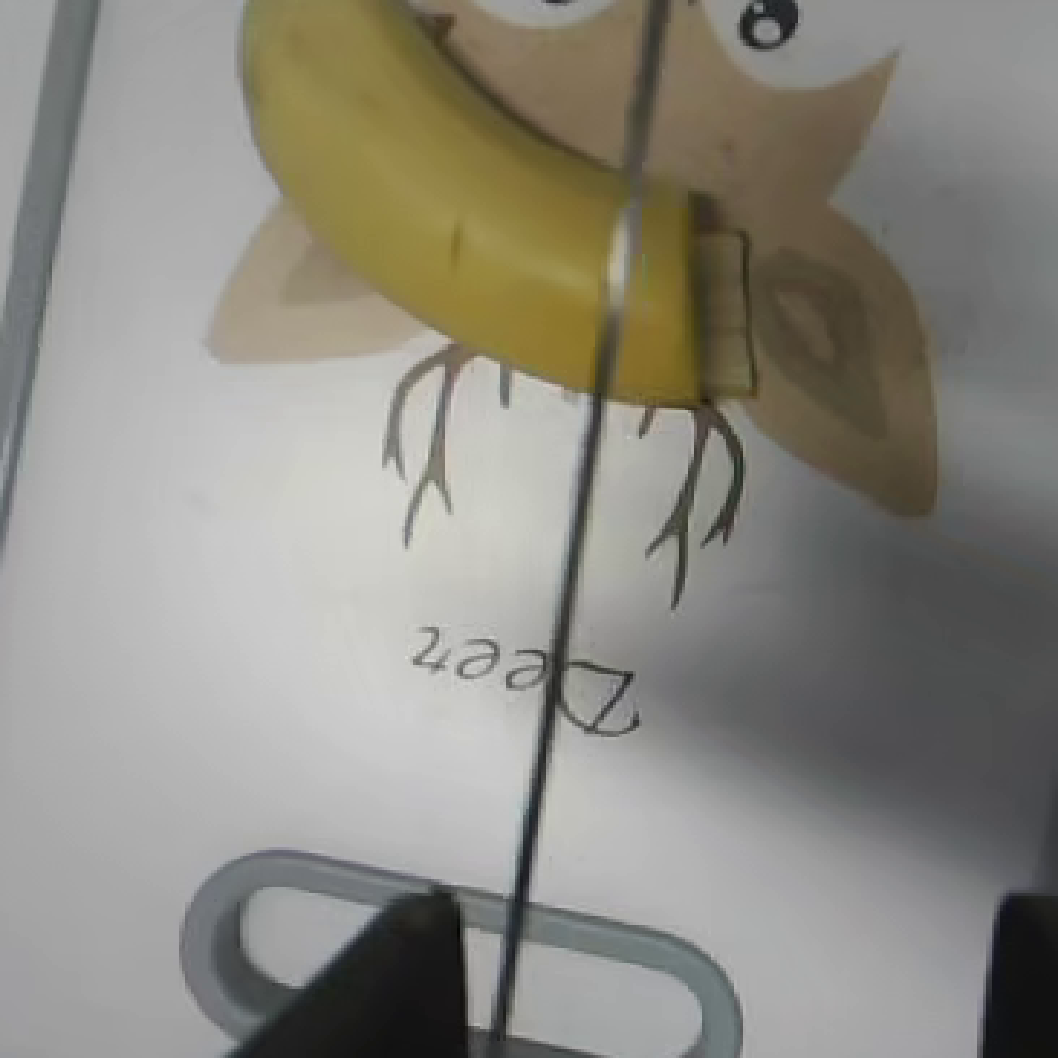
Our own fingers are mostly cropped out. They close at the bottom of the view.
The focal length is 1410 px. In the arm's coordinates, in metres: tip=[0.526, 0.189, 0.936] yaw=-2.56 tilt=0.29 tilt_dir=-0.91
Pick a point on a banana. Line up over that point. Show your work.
Banana: at (472, 221)
Going straight down, the gripper lands at: (731, 746)
Offset right in the image ≈ -0.042 m
Offset up in the image ≈ 0.091 m
Image right, in the arm's axes = (cos(yaw), sin(yaw)) = (cos(-2.56), sin(-2.56)) = (-0.836, -0.549)
Image up, in the arm's axes = (-sin(yaw), cos(yaw)) = (0.549, -0.836)
Move = offset right × image right + offset up × image up = -0.042 × (-0.836, -0.549) + 0.091 × (0.549, -0.836) = (0.085, -0.053) m
Target = tip + move = (0.526, 0.189) + (0.085, -0.053) = (0.611, 0.136) m
Distance to move = √(0.085² + (-0.053)²) = 0.100 m
Lined up before moving (within 0.02 m)? 0.100 ≥ 0.02, so no
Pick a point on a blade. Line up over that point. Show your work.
Blade: at (625, 244)
Going straight down, the gripper lands at: (731, 746)
Offset right in the image ≈ -0.018 m
Offset up in the image ≈ 0.087 m
Image right, in the arm's axes = (cos(yaw), sin(yaw)) = (cos(-2.56), sin(-2.56)) = (-0.836, -0.549)
Image up, in the arm's axes = (-sin(yaw), cos(yaw)) = (0.549, -0.836)
Move = offset right × image right + offset up × image up = -0.018 × (-0.836, -0.549) + 0.087 × (0.549, -0.836) = (0.063, -0.063) m
Target = tip + move = (0.526, 0.189) + (0.063, -0.063) = (0.589, 0.126) m
Distance to move = √(0.063² + (-0.063)²) = 0.089 m
Lined up before moving (within 0.02 m)? 0.089 ≥ 0.02, so no
